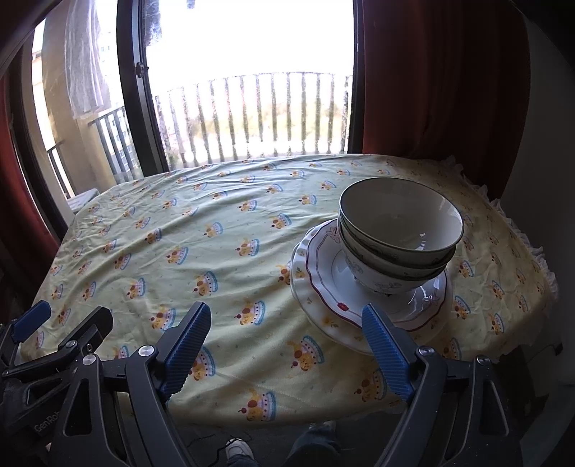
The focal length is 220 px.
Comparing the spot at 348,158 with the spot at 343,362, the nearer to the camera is the spot at 343,362.
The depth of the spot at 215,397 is 18.1 cm.
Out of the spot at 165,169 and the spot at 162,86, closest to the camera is the spot at 162,86.
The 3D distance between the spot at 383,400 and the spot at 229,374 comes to 16.7 cm.
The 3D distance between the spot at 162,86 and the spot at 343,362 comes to 92.0 cm.
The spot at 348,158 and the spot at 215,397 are 63.9 cm apart.
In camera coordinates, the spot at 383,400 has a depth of 17.4 cm.
